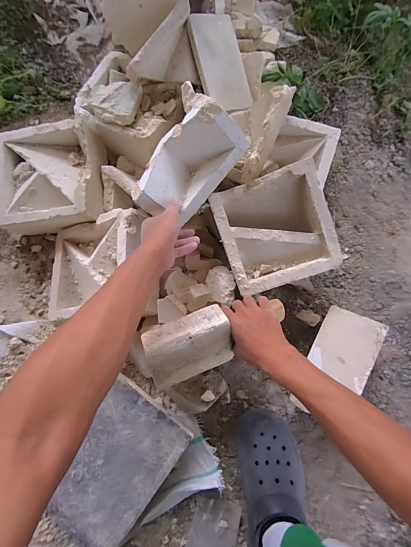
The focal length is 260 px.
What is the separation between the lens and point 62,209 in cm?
51.5

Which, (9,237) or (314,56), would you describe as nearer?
(9,237)

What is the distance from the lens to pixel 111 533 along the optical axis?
0.434 meters

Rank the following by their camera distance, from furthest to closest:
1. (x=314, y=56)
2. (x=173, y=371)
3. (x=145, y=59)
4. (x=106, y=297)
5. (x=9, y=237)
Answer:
(x=314, y=56), (x=9, y=237), (x=145, y=59), (x=173, y=371), (x=106, y=297)

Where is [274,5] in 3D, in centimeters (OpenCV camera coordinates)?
(18.7, -72.8, 71.2)

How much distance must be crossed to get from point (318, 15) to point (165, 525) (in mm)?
1191

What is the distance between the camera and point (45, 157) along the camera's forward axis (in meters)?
0.548

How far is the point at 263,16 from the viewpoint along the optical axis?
27.84 inches

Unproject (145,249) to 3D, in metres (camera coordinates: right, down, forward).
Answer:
(-0.079, -0.031, 0.346)

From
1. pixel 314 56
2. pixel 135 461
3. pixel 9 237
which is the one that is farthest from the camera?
pixel 314 56

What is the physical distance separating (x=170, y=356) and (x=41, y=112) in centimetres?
69.8

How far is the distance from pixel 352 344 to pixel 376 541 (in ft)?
1.267

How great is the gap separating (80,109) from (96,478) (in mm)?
716

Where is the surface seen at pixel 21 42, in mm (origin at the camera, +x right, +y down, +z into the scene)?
(-496, -625, 709)

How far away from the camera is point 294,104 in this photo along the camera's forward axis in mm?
644

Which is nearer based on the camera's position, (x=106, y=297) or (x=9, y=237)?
(x=106, y=297)

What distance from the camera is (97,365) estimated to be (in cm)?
24.8

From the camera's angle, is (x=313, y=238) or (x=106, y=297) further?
(x=313, y=238)

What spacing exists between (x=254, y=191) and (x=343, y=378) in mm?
374

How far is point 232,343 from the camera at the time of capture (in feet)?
1.468

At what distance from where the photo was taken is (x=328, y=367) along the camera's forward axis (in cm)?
48.1

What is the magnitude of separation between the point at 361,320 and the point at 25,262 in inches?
28.24

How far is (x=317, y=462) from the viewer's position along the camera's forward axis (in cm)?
52.7
